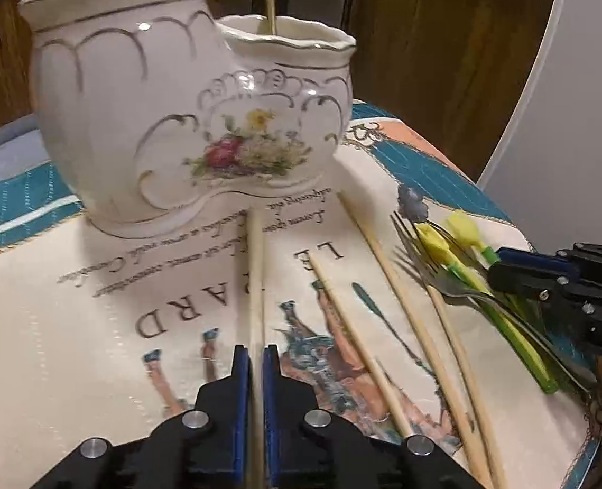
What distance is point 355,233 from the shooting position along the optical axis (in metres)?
0.19

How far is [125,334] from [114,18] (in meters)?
0.13

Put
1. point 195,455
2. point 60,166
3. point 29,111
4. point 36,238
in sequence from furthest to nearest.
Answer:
1. point 29,111
2. point 36,238
3. point 60,166
4. point 195,455

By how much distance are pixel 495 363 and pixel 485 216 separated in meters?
0.13

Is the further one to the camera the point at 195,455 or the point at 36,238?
the point at 36,238

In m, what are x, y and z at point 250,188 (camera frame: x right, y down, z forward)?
(-0.029, -0.033, 0.188)

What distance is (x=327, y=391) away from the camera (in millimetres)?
124

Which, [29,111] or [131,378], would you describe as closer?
[131,378]

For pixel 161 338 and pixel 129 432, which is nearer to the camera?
pixel 129 432

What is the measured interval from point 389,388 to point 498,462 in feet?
0.24

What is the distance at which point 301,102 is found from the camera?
0.15m

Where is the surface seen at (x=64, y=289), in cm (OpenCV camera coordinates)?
(-11.5, 2.0, 12.7)

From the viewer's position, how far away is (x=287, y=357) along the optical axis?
0.430ft

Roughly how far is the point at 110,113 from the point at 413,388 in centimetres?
16.8

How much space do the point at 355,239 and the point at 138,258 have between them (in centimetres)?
11.9

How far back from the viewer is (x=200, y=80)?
0.373ft

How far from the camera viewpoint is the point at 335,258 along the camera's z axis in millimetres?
174

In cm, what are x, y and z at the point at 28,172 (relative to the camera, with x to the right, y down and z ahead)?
(-19.5, -6.0, 17.2)

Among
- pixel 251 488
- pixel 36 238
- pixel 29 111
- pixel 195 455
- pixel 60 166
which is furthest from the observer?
pixel 29 111

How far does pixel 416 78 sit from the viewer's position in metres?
0.50

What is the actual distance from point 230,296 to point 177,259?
0.112ft

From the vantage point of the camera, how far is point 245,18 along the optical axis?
164 millimetres

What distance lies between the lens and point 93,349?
0.370 ft
